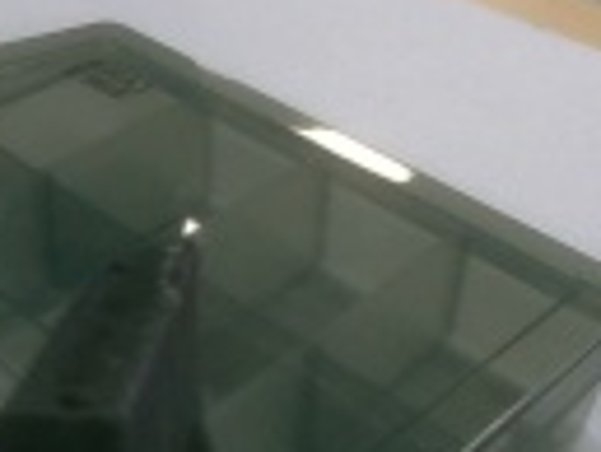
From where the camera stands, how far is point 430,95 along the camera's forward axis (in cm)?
40.7

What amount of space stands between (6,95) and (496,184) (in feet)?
0.548

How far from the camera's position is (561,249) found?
259 millimetres

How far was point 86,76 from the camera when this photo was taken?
0.335 m

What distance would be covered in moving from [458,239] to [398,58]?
18.7 cm

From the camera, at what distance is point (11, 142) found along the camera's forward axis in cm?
32.2

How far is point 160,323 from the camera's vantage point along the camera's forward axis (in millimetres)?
88

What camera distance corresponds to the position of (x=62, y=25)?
43.8 cm

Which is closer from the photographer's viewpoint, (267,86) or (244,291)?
(244,291)

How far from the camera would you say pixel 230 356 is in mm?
248

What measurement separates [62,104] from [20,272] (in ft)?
0.240

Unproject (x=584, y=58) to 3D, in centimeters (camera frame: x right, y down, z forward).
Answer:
(12.4, -7.3, 44.0)

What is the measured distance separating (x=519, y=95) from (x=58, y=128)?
18.5 centimetres

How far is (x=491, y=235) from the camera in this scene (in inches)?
10.26

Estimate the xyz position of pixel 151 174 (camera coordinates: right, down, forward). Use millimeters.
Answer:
(-45, -15, 308)

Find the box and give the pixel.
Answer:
[319, 305]
